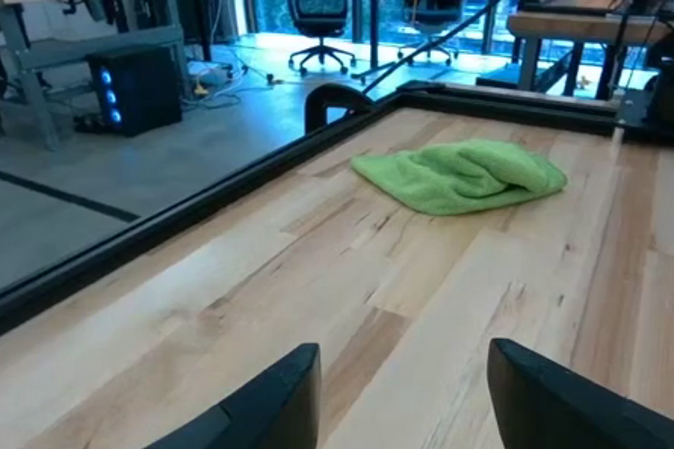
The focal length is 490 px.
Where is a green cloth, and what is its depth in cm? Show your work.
Location: (467, 176)
Opposite edges: (382, 189), (551, 164)
Span in the image = sqrt((551 - 382)^2 + (189 - 164)^2) = 171 px
Real span ≈ 17.0 cm
Depth = focal length * real span / span in the image = 490 * 17.0 / 171 = 48.7 cm
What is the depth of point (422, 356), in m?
0.30
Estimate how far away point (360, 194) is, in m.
0.49
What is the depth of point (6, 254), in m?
1.99
